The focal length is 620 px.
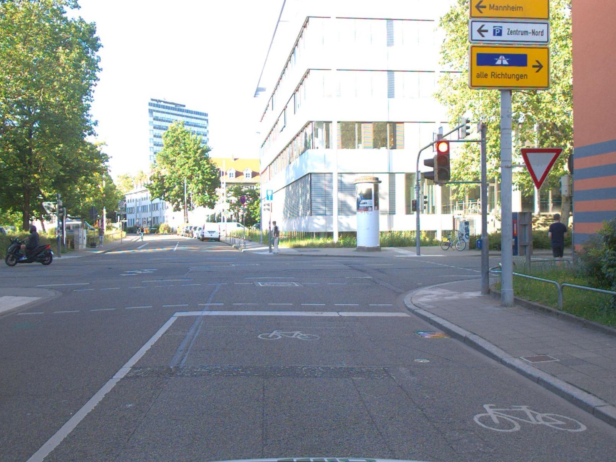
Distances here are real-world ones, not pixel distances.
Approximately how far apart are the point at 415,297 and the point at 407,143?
3568 centimetres

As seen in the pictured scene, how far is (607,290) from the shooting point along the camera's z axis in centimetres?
1065

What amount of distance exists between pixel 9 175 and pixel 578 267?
46.5 meters

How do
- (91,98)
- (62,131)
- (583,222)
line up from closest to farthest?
1. (583,222)
2. (91,98)
3. (62,131)

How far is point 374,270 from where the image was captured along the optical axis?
21488 mm

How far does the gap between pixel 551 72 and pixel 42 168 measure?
112ft

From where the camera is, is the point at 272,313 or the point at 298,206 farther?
the point at 298,206

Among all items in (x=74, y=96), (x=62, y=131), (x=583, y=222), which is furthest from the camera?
(x=62, y=131)

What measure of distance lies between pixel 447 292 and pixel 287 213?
1888 inches

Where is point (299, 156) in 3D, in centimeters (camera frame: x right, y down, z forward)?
(-72, -613, 5342)

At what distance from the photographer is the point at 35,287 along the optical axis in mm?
17387

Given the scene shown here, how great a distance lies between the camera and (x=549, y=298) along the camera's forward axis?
35.8 ft

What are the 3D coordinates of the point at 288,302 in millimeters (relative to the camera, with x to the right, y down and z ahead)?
(-415, 1401, 12872)

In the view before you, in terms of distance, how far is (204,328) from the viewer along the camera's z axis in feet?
31.2

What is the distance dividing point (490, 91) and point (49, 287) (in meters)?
12.6

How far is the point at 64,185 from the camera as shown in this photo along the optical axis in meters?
46.5

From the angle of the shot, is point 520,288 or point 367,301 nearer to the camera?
point 520,288

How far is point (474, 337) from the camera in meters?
8.84

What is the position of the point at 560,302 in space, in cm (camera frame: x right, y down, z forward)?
(421, 114, 1046)

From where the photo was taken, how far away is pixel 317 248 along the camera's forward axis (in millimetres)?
39175

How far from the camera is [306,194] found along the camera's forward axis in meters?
49.2

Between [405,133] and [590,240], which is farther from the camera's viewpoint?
[405,133]

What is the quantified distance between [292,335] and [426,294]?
621cm
